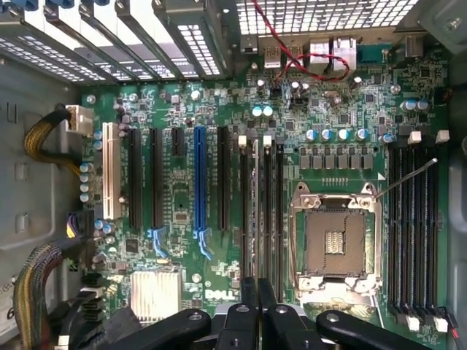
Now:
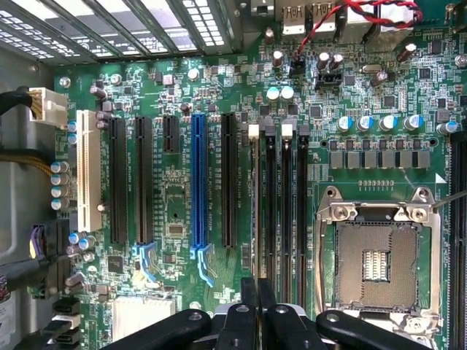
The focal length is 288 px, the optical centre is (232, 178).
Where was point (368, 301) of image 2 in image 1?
[328, 269]
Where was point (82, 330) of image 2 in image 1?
[103, 300]
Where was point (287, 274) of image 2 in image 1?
[268, 250]
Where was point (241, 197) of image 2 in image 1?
[233, 191]
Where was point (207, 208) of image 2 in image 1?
[206, 200]
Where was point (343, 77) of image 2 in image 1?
[310, 100]
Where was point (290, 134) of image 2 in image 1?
[269, 143]
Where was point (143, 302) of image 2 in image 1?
[155, 274]
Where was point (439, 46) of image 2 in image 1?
[379, 78]
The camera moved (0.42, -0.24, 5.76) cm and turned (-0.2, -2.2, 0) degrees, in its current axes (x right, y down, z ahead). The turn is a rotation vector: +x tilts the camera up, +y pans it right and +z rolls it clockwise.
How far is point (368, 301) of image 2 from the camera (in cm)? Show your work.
In image 1: (328, 269)
Lens distortion: small
With the camera's turn undone = (328, 269) rotated by (0.2, 2.2, 0) degrees = (340, 269)
Parallax in y = 269 − 301 = -32 px
Pixels from centre = 269 − 178 = 91 px
Depth = (focal length × move down − pixels from centre × move ahead) ÷ parallax = (288 × (-0.24) − 91 × 5.76) ÷ (-32) = (-69.12 − 524.16) ÷ (-32) = -593.28 ÷ (-32) = 18.5 cm
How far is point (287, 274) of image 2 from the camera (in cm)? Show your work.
In image 1: (268, 250)
Lens distortion: small
With the camera's turn undone = (268, 250) rotated by (0.2, 2.2, 0) degrees = (279, 249)
Parallax in y = 249 − 274 = -25 px
Pixels from centre = 249 − 178 = 71 px
Depth = (focal length × move down − pixels from centre × move ahead) ÷ parallax = (288 × (-0.24) − 71 × 5.76) ÷ (-25) = (-69.12 − 408.96) ÷ (-25) = -478.08 ÷ (-25) = 19.1 cm
